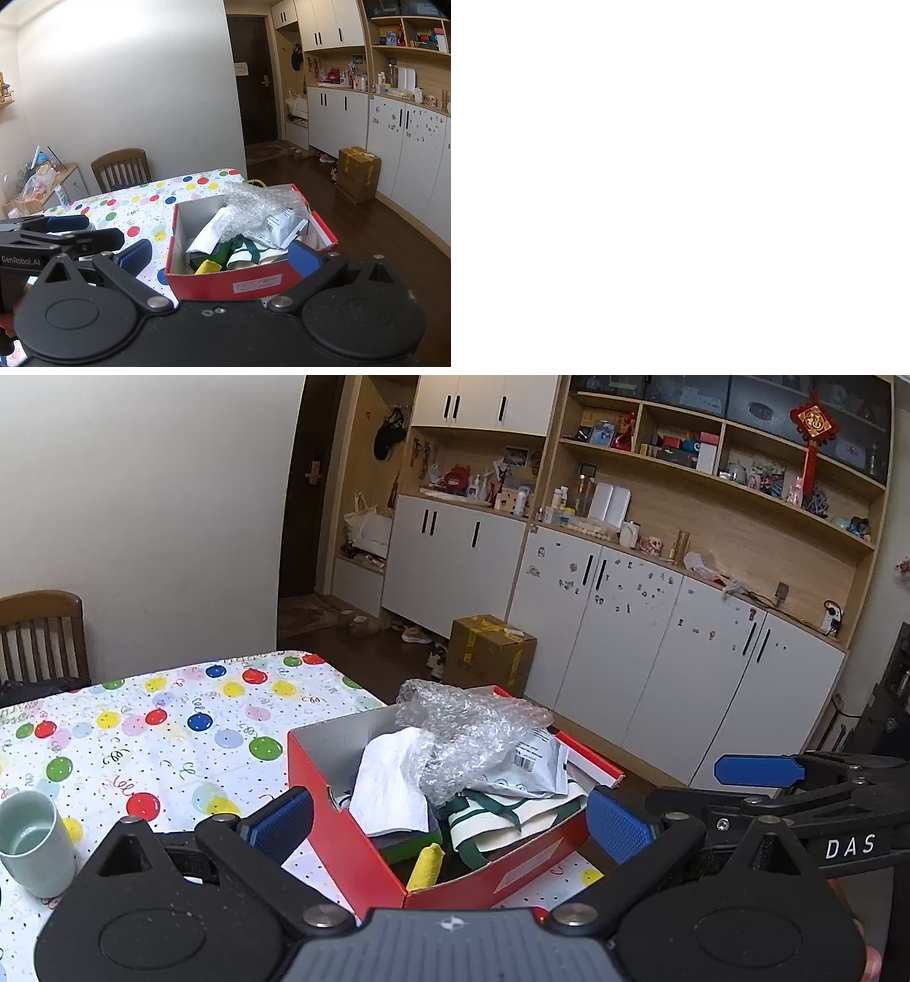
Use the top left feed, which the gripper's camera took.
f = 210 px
I'm trying to figure out if the balloon-print cloth at (147, 209) or the red cardboard box at (253, 285) is closer to the camera. Which?
(A) the red cardboard box
(B) the balloon-print cloth
Answer: (A)
Report the point-to-point distance between the balloon-print cloth at (147, 209) and the brown carton at (358, 172).
(A) 119.3 in
(B) 35.7 in
(C) 65.2 in
Answer: (C)
i need the depth for the white paper towel at (208, 236)
(A) 8.4 in
(B) 4.7 in
(C) 15.0 in
(D) 2.7 in
Answer: (C)
How far is the red cardboard box at (253, 285) from the spot at pixel (275, 21)?
(A) 129.0 in
(B) 69.1 in
(C) 240.9 in
(D) 449.7 in
Answer: (A)
How far from the wooden chair at (121, 167) is the white paper towel at (208, 236)?
(A) 26.7 in
(B) 93.0 in
(C) 173.7 in
(D) 49.8 in
Answer: (D)
Which one is closer up, the spot at pixel (177, 233) or the grey mailer bag at (281, 229)?
(A) the spot at pixel (177, 233)
(B) the grey mailer bag at (281, 229)
Answer: (B)
what is distance between the green-striped cloth at (248, 254) and the spot at pixel (395, 225)
(A) 114.6 in
(B) 197.0 in
(C) 66.7 in
Answer: (C)
Please compare the wooden chair at (121, 167) and the green-striped cloth at (248, 254) and say which is nearer to the camera.
(A) the wooden chair
(B) the green-striped cloth
Answer: (B)
